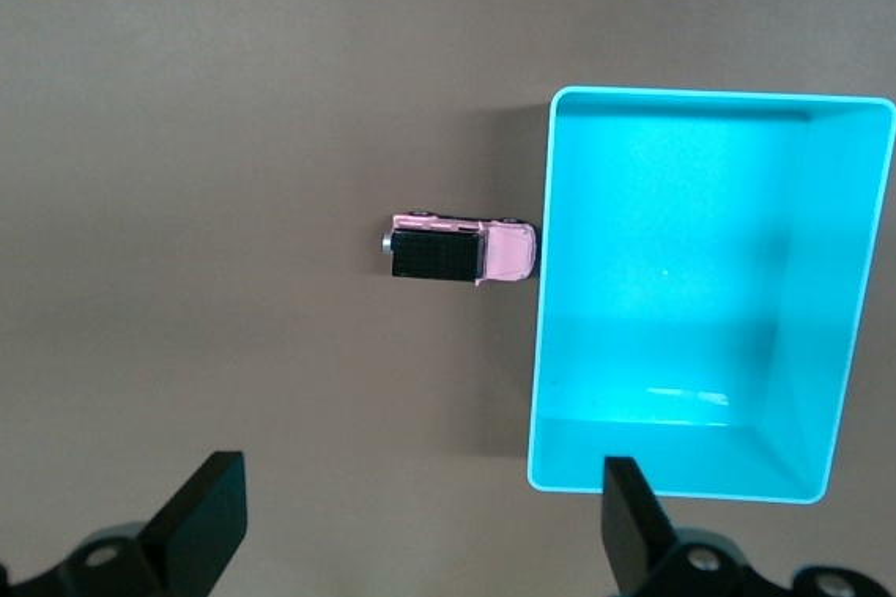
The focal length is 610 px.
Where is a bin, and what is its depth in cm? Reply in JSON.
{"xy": [844, 274], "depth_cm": 44.2}
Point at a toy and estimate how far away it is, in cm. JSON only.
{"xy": [455, 249], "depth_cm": 49.8}
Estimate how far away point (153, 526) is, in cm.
11.5
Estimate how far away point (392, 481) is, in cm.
57.7
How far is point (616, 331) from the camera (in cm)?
53.6
